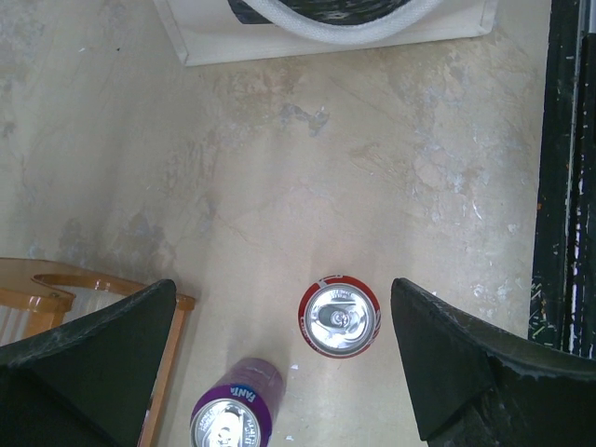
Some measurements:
Question: Depth-wise, the spot at pixel 394,172 or the spot at pixel 371,37: which comes first?
Answer: The spot at pixel 371,37 is in front.

Question: Determine whether the spot at pixel 296,68 is positioned at a distance of less than 90 cm from the camera.
Answer: yes

Question: If I'm looking through this camera, how far away is the spot at pixel 530,158?
Answer: Depth: 39.0 cm.

Question: what is distance of the spot at pixel 28,152 to the camera
Answer: I'd estimate 44.5 cm.

